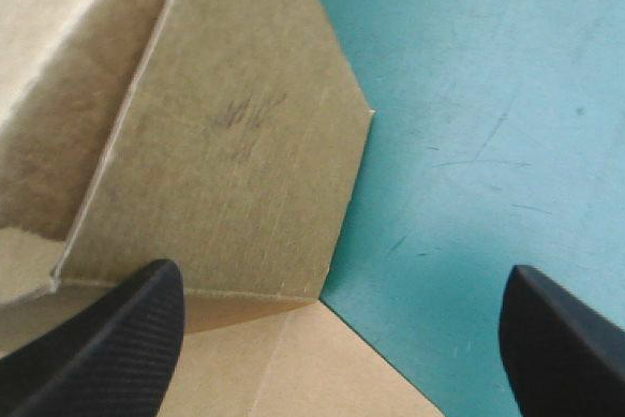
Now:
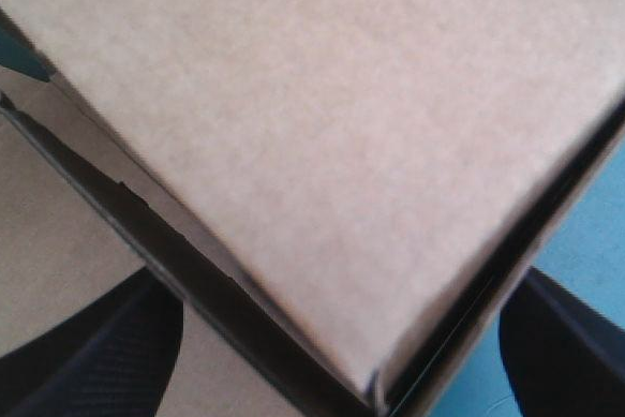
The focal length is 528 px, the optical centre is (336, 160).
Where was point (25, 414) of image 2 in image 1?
on the gripper
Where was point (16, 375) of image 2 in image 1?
on the gripper
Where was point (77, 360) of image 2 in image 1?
on the gripper
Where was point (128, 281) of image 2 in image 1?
on the gripper
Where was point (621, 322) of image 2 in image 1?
[469, 149]
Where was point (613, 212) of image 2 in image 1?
[440, 58]
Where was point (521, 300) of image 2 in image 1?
on the gripper
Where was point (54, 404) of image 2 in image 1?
on the gripper
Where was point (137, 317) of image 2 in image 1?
on the gripper
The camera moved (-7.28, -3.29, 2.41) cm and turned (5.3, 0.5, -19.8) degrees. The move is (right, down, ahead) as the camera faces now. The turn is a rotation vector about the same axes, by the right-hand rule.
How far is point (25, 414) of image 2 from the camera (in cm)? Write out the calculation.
In image 1: it moves with the camera, so can't triangulate
Estimated depth ≈ 6.4 cm
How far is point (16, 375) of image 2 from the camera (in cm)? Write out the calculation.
In image 1: it moves with the camera, so can't triangulate
Estimated depth ≈ 7.3 cm
